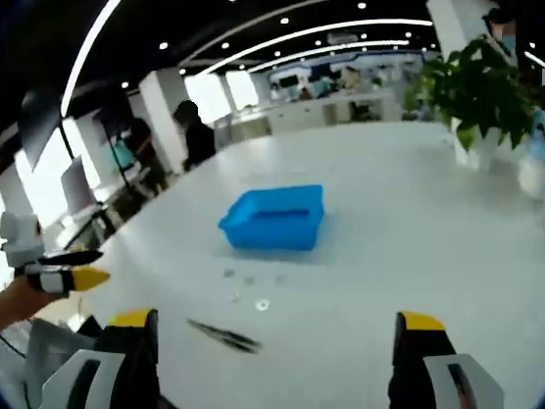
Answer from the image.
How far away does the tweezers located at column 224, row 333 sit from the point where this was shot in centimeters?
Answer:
21.8 centimeters
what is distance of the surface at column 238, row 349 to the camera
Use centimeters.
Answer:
19.7 centimeters
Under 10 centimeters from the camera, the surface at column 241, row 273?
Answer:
no
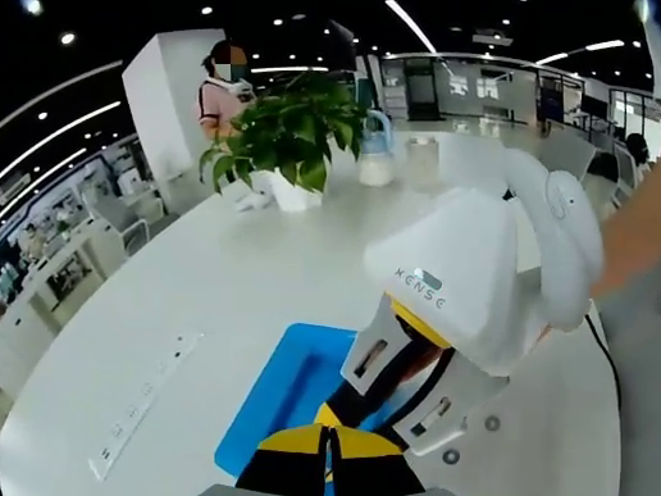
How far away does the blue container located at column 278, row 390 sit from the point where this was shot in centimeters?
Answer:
26.0 centimeters
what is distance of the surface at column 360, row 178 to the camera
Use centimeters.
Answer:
72.8 centimeters
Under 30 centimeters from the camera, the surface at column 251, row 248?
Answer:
no
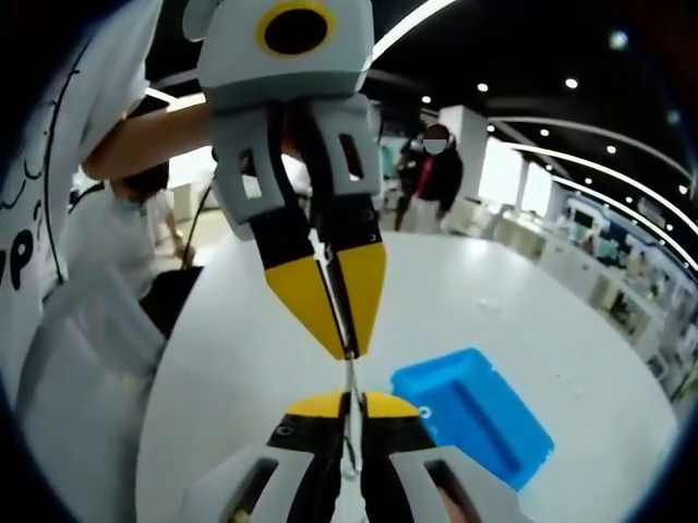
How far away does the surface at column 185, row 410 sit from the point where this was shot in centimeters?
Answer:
17.7 centimeters
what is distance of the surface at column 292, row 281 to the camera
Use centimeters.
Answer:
9.7 centimeters
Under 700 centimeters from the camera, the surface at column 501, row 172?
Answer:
yes
